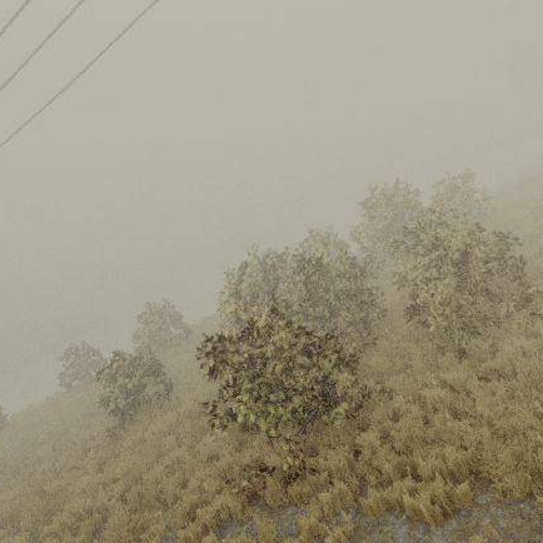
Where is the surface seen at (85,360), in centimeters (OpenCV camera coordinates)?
(-1068, 498, 2417)

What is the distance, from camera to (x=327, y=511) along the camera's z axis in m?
6.54

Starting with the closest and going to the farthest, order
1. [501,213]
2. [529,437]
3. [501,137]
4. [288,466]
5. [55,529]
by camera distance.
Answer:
1. [529,437]
2. [288,466]
3. [55,529]
4. [501,213]
5. [501,137]

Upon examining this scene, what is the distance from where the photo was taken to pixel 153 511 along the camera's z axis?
8.92 meters

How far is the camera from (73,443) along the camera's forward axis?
1512cm

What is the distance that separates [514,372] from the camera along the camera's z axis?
7.61 metres

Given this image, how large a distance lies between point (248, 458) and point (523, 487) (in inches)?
203

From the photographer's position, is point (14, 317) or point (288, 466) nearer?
point (288, 466)

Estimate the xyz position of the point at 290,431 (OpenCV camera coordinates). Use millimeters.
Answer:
(435, 3347, 8985)

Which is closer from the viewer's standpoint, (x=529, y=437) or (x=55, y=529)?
(x=529, y=437)

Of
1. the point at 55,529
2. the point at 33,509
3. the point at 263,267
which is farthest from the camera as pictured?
the point at 263,267

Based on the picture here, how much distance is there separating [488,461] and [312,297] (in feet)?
19.6

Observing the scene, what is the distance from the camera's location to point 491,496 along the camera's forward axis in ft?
18.4

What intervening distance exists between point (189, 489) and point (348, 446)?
349cm

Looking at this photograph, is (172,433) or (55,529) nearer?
(55,529)

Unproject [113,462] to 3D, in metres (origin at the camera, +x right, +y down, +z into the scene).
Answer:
(-4.49, 5.35, 12.25)

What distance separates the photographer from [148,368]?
47.7 feet

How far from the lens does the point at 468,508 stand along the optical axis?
18.3 ft
